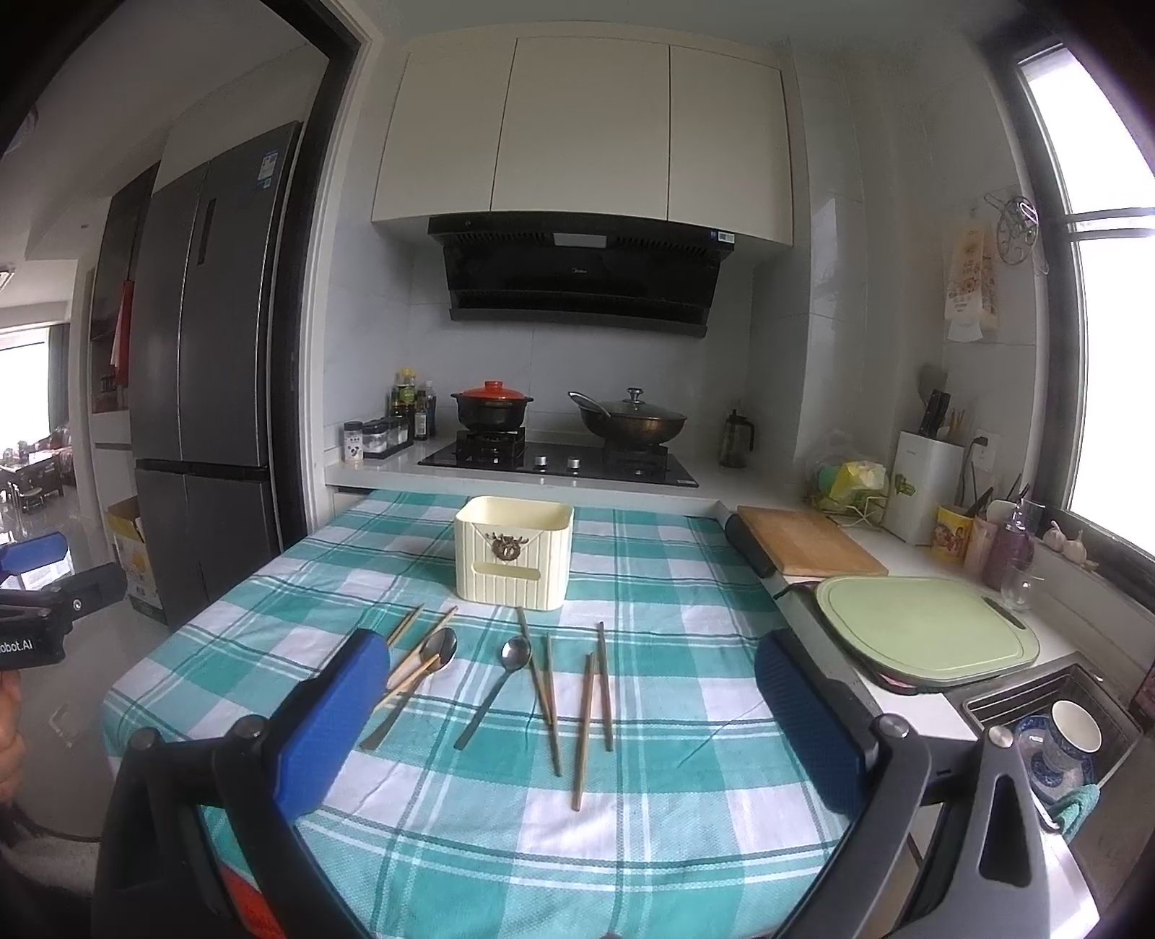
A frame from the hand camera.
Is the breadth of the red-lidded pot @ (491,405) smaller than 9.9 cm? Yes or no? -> no
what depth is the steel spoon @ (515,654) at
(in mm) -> 507 mm.
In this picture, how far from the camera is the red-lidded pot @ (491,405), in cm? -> Somewhere near 125.7 cm.
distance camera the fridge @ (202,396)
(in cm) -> 98.6 cm.
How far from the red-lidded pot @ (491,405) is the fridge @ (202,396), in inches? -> Roughly 37.0 in in a straight line.
